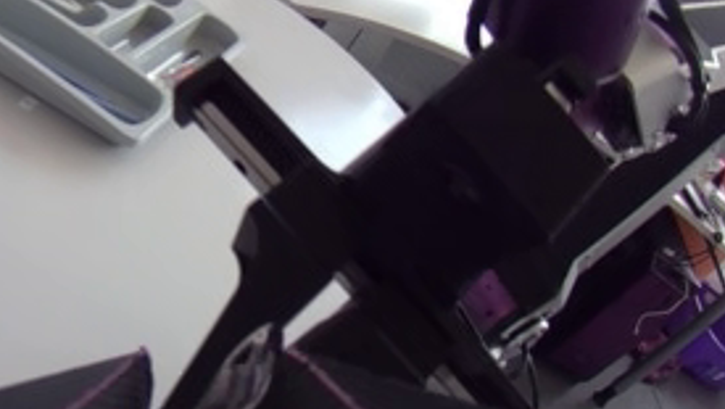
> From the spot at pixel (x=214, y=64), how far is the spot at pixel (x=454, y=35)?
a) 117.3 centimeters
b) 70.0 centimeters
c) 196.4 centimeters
a
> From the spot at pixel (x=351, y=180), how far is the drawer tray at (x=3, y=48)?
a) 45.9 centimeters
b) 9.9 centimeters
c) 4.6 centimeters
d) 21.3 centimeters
a
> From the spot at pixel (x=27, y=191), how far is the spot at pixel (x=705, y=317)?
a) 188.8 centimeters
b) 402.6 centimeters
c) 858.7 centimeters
a
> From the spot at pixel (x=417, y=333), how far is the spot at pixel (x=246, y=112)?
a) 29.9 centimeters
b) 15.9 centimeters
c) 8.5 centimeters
c
